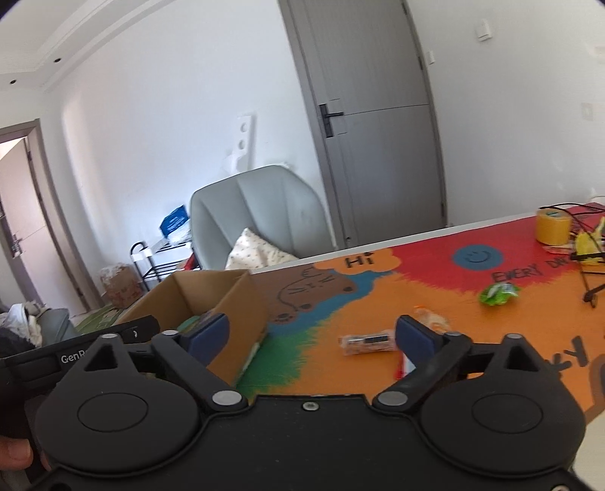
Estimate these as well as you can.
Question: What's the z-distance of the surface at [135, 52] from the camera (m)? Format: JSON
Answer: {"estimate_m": 1.45}

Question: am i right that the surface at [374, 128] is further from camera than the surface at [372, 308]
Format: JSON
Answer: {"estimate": true}

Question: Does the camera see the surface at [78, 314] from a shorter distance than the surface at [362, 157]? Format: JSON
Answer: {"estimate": false}

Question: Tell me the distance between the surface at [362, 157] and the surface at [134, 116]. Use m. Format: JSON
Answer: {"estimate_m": 1.75}

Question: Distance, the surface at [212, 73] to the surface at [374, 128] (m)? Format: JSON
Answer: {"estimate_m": 1.16}

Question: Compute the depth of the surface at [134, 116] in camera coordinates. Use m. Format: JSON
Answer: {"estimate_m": 1.67}

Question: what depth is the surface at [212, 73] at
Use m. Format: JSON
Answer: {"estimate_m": 1.56}

